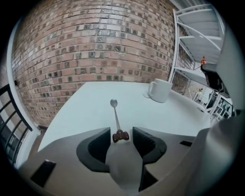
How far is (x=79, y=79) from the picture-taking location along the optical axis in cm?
40.2

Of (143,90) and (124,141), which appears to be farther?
(143,90)

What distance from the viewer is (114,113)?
0.525ft

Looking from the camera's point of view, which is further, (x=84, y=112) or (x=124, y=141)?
(x=84, y=112)

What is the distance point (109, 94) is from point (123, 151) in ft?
0.727

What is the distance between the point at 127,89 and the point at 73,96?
0.912 feet

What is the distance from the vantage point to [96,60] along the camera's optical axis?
378mm

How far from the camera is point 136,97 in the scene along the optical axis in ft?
0.853

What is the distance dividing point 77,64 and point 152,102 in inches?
22.20

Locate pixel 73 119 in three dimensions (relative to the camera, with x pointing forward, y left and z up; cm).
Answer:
(12.0, 12.7, -5.7)

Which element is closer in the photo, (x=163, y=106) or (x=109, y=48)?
(x=163, y=106)

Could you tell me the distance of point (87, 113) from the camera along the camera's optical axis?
0.146 metres

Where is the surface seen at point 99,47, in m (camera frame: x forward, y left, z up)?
(0.336, 0.174, 0.373)

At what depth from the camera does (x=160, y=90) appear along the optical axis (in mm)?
210

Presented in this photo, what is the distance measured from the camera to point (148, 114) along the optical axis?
0.164 metres

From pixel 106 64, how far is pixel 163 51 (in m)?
0.637

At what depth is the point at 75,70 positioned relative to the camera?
360 mm

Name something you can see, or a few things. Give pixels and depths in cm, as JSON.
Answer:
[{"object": "cup", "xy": [161, 90], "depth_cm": 20.7}, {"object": "spoon", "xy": [115, 117], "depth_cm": 14.8}]
